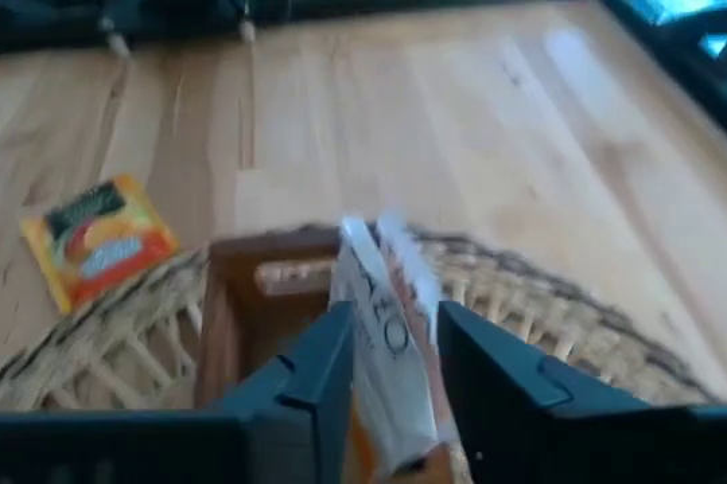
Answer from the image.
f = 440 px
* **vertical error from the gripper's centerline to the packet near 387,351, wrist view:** 0.7 inches down.
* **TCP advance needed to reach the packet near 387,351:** 0.4 inches.
